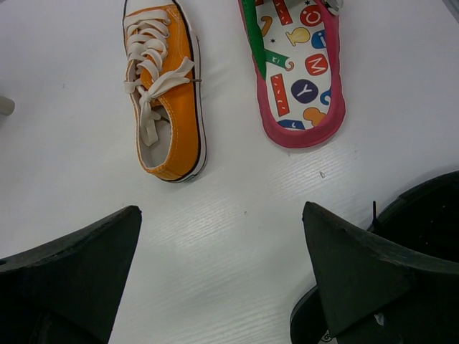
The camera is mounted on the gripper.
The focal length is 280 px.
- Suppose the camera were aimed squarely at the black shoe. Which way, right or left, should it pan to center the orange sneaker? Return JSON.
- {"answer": "left"}
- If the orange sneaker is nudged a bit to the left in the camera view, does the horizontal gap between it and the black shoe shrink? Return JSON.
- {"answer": "no"}
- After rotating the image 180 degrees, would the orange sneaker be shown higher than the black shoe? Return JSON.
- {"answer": "no"}
